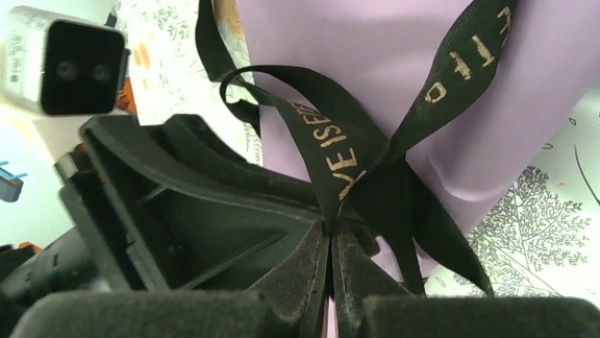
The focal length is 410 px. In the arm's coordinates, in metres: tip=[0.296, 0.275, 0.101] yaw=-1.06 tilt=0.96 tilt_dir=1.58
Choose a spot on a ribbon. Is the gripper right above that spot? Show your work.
Ribbon: pixel (324, 150)
Going straight down, the gripper lands at: (373, 209)
Offset right in the image ≈ -0.019 m
Offset up in the image ≈ 0.021 m
Image right, in the arm's axes = (cos(yaw), sin(yaw)) = (cos(-1.06), sin(-1.06)) = (0.489, -0.872)
Image up, in the arm's axes = (-sin(yaw), cos(yaw)) = (0.872, 0.489)
Move = offset right × image right + offset up × image up = -0.019 × (0.489, -0.872) + 0.021 × (0.872, 0.489) = (0.009, 0.027) m
Target = tip + move = (0.296, 0.275) + (0.009, 0.027) = (0.305, 0.302) m
Length of the move = √(0.009² + 0.027²) = 0.028 m
Lined up (within 0.02 m)? 0.028 ≥ 0.02, so no
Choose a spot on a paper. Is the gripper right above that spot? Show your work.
Paper: pixel (344, 11)
Going straight down, the gripper lands at: (373, 209)
Offset right in the image ≈ -0.088 m
Offset up in the image ≈ 0.064 m
Image right, in the arm's axes = (cos(yaw), sin(yaw)) = (cos(-1.06), sin(-1.06)) = (0.489, -0.872)
Image up, in the arm's axes = (-sin(yaw), cos(yaw)) = (0.872, 0.489)
Move = offset right × image right + offset up × image up = -0.088 × (0.489, -0.872) + 0.064 × (0.872, 0.489) = (0.013, 0.108) m
Target = tip + move = (0.296, 0.275) + (0.013, 0.108) = (0.309, 0.383) m
Length of the move = √(0.013² + 0.108²) = 0.109 m
Lined up (within 0.02 m)? 0.109 ≥ 0.02, so no
